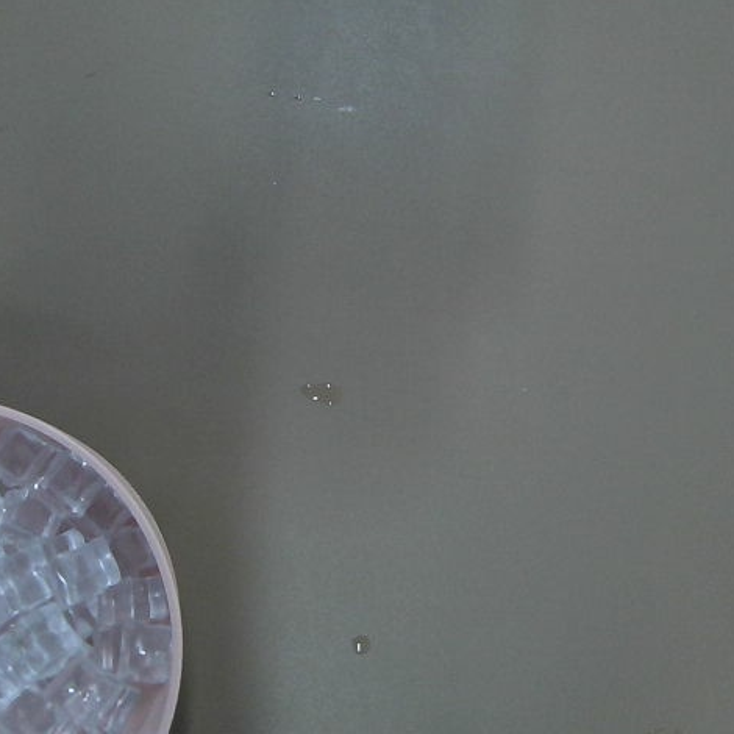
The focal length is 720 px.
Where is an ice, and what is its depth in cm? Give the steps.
Pixel: (88, 569)
Endpoints: (60, 583), (114, 559)
Span in pixels = √((114 − 60)² + (583 − 559)²) = 59 px
Real span ≈ 2.5 cm
Depth = focal length × real span ÷ span in pixels = 720 × 2.5 ÷ 59 = 30.5 cm
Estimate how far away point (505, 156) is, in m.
0.395
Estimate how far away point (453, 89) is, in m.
0.396
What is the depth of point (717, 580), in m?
0.391
